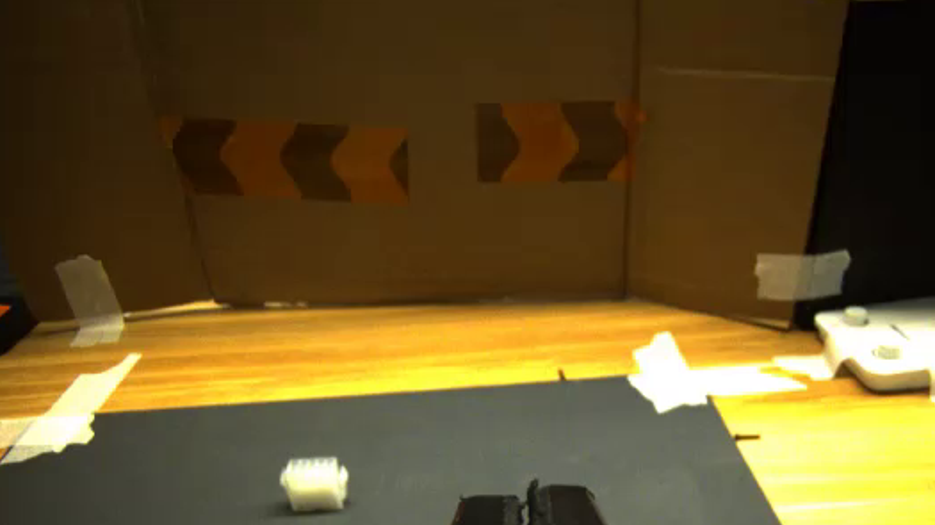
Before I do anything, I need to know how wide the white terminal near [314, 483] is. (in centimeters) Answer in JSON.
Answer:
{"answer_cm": 2.6}
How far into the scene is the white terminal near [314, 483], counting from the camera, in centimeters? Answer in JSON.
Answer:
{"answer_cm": 46.1}
